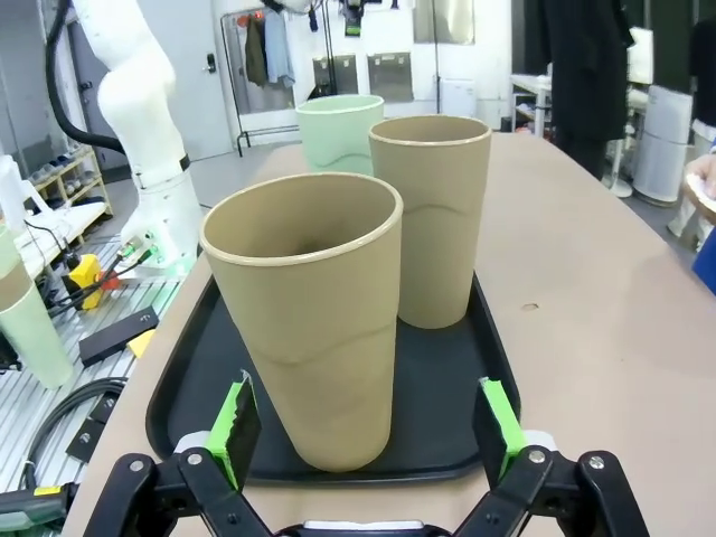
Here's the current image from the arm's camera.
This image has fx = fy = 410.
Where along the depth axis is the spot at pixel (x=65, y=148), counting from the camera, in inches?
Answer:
115.8 in
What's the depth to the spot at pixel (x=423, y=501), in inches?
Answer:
8.3 in
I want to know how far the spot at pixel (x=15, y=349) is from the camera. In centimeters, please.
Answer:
41.7 cm
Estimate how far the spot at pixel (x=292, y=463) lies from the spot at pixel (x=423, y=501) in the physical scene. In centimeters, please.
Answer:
8.4 cm
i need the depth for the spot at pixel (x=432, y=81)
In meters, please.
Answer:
3.606 m
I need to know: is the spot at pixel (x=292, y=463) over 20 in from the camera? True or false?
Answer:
false
